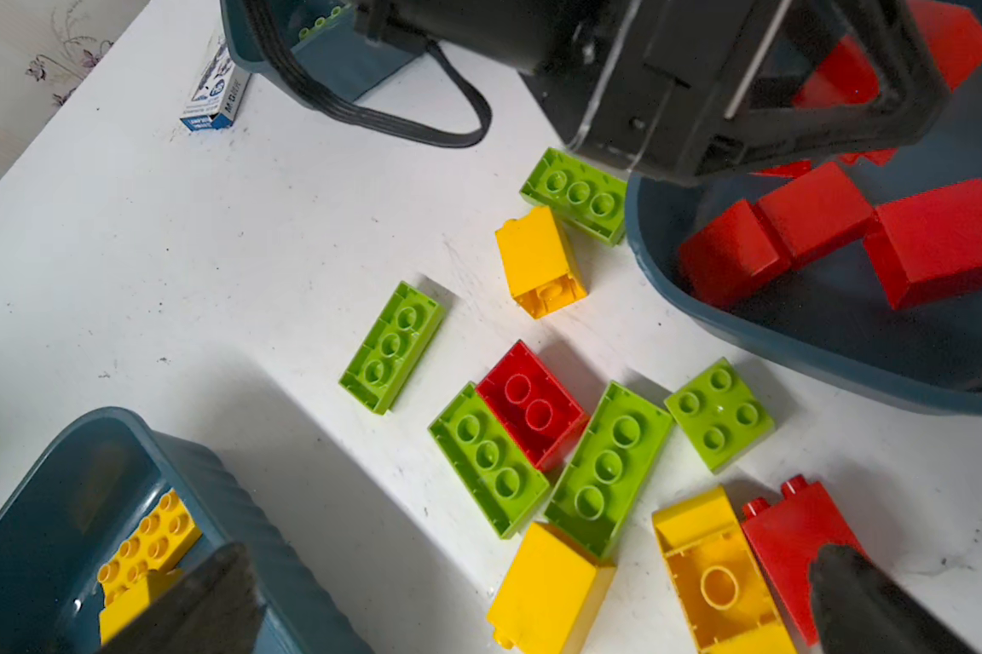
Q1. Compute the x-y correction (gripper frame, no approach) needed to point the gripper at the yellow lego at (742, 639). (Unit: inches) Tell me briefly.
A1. Go 3.0 inches to the right and 4.6 inches down.

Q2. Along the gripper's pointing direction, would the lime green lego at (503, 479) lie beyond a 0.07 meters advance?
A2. yes

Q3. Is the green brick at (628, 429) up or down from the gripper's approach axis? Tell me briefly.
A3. The gripper should go down.

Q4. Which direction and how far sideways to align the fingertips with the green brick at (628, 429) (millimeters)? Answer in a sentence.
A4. Measured left/right from the fingertips, the green brick at (628, 429) sits 48 millimeters to the right.

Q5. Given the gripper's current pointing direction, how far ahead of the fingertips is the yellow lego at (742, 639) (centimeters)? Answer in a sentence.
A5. The approach-axis offset between the TCP and the yellow lego at (742, 639) is 5.8 centimeters.

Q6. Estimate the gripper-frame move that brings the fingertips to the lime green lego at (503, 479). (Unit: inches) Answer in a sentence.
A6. Shift 0.3 inches to the left, 4.9 inches down and 5.2 inches forward.

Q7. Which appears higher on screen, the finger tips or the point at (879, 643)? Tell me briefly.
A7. In the shot, the finger tips appear higher than the point at (879, 643).

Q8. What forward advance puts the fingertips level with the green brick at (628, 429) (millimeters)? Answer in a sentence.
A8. To be level with the green brick at (628, 429), the gripper must still advance 132 millimeters.

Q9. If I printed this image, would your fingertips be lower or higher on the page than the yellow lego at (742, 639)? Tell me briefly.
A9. In the image, the fingertips appear higher than the yellow lego at (742, 639).

